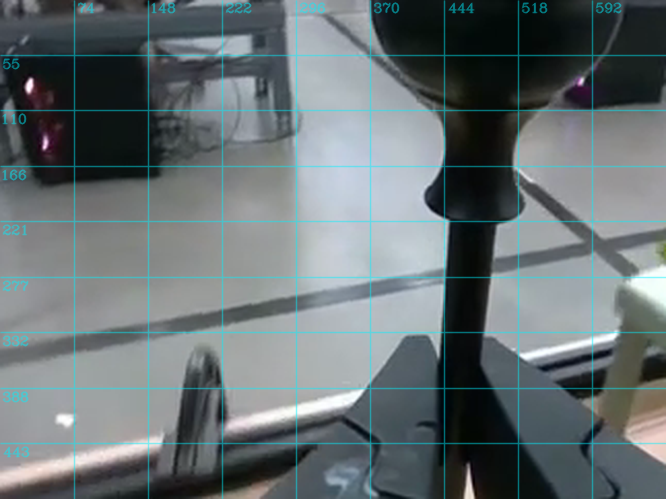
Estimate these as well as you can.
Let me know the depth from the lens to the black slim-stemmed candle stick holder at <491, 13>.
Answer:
0.07 meters
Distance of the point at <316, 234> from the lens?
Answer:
2.13 meters
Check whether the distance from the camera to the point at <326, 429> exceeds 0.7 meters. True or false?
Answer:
False
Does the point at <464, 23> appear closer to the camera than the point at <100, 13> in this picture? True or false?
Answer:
True
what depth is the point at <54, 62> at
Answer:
2.27 meters
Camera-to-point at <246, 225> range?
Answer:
2.19 meters
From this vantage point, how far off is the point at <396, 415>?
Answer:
0.08 meters
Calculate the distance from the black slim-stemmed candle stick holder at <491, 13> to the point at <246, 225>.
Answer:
2.13 meters
